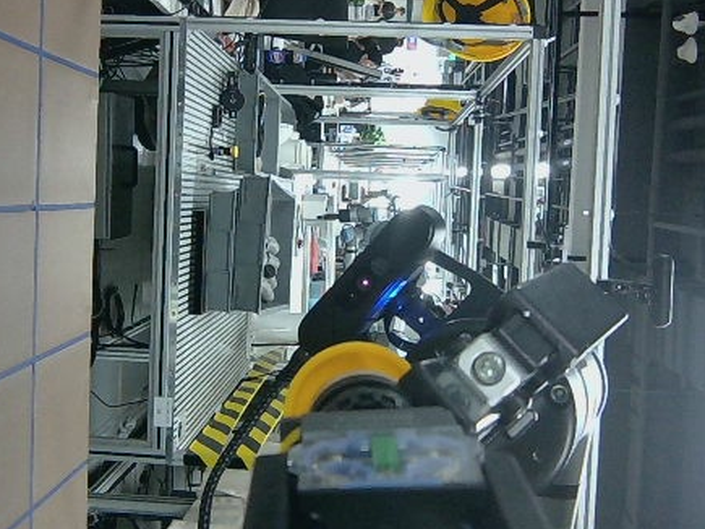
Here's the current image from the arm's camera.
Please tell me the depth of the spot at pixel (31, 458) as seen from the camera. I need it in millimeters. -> 1183 mm.
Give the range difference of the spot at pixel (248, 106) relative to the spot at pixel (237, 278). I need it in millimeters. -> 440 mm.
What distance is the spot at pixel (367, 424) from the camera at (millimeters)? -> 147 mm.
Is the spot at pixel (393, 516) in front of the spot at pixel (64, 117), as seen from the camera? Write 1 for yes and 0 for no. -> 1
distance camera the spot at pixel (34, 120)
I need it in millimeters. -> 1120 mm.
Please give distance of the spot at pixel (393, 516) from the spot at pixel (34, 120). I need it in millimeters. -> 1138 mm.
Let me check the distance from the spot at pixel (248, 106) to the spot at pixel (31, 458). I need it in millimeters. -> 1718 mm.
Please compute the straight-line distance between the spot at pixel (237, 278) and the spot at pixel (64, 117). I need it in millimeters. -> 1040 mm.
